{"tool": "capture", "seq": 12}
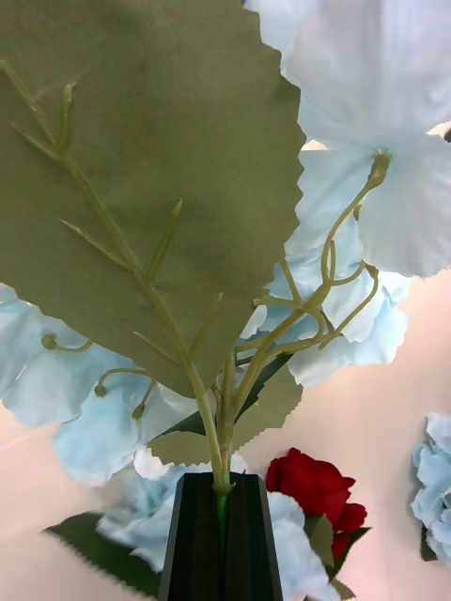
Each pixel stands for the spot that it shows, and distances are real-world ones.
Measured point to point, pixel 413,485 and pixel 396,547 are 7.0 centimetres apart.
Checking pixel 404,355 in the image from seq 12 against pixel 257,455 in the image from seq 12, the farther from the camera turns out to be pixel 404,355 in the image from seq 12.
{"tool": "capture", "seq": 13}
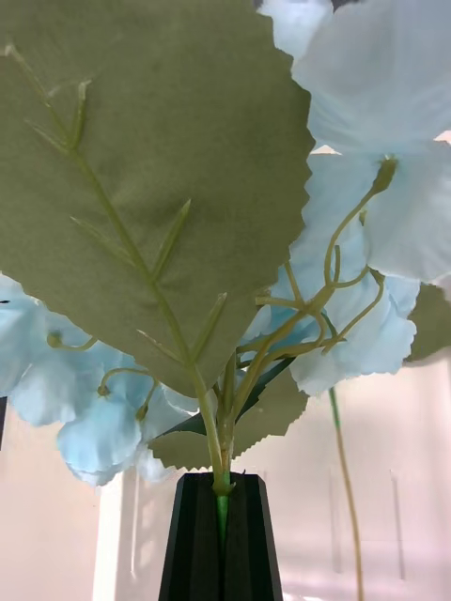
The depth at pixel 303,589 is 29.3 centimetres.
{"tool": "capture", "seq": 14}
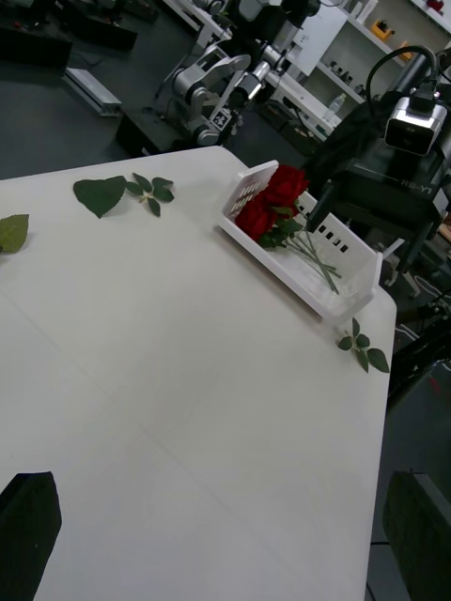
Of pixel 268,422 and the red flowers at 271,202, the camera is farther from the red flowers at 271,202.
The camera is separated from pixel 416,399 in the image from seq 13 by 31.4 centimetres.
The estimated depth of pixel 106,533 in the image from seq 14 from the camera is 33.0 centimetres.
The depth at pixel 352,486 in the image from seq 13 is 30.7 centimetres.
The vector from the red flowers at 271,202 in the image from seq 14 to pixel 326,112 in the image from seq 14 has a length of 269.3 centimetres.
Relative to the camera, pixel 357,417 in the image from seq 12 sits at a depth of 40.3 centimetres.
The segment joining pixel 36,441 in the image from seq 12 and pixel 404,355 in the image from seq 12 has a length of 39.7 centimetres.
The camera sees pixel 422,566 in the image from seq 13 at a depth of 28.4 centimetres.
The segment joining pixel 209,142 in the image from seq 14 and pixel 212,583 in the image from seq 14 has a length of 242.1 centimetres.
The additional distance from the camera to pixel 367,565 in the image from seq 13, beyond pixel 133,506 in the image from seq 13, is 3.9 centimetres.
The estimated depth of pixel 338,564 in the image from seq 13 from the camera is 29.4 centimetres.
